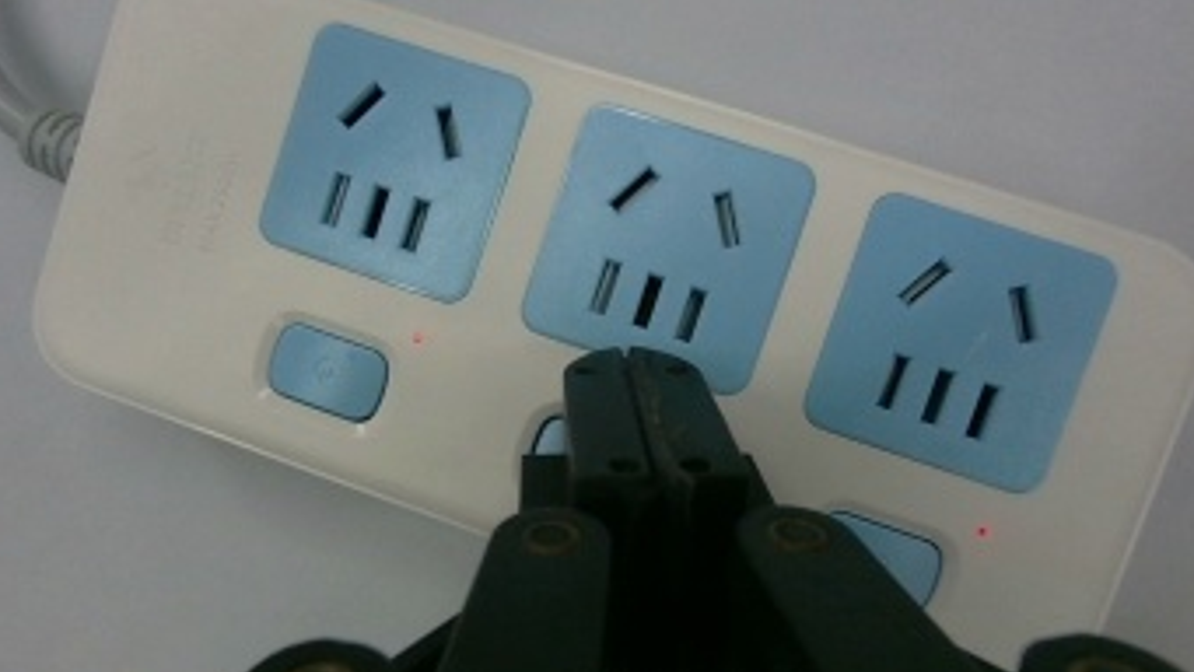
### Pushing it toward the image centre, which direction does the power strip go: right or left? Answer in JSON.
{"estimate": "right"}

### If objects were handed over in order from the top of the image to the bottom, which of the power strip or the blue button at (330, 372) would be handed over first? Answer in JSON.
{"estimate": "the power strip"}

